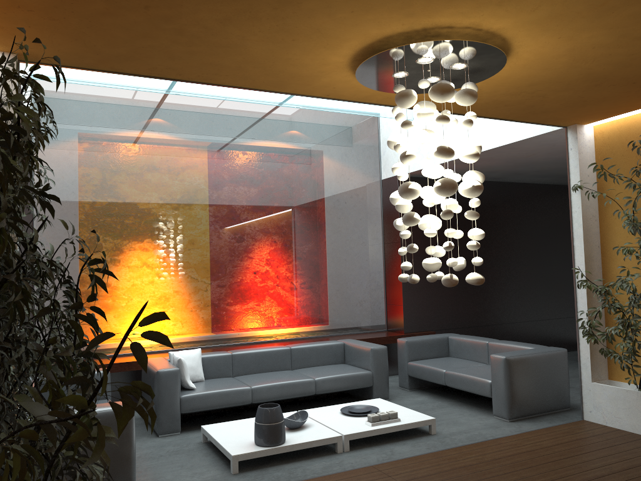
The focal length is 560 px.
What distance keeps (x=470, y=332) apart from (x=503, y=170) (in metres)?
2.63

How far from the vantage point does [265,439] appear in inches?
181

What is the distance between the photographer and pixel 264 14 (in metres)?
3.02

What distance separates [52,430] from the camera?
885 millimetres

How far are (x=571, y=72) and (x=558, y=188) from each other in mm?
6409

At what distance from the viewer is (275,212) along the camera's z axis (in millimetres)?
8080

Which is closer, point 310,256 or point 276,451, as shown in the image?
point 276,451

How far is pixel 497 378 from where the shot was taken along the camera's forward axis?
225 inches

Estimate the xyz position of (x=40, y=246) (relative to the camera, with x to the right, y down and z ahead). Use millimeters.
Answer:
(-3382, 72, 6703)

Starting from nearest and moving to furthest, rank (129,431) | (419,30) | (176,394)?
1. (419,30)
2. (129,431)
3. (176,394)

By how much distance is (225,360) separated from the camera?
6.51 m

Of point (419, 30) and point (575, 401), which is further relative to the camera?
point (575, 401)

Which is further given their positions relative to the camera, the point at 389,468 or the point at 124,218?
the point at 124,218

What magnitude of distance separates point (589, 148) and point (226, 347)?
16.5 feet

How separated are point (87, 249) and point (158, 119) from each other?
1938 mm

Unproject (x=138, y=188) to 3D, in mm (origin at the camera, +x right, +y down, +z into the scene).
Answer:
(-2383, -674, 7249)

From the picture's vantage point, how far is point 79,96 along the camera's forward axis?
23.0ft

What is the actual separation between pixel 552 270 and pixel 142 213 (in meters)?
6.99

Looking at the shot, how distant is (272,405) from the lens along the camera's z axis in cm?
483

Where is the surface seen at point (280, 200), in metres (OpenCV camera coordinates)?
(-0.58, -0.58, 8.13)

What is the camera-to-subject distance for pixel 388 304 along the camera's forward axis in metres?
8.76

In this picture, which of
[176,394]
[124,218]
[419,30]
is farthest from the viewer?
[124,218]

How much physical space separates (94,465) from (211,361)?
4674 millimetres
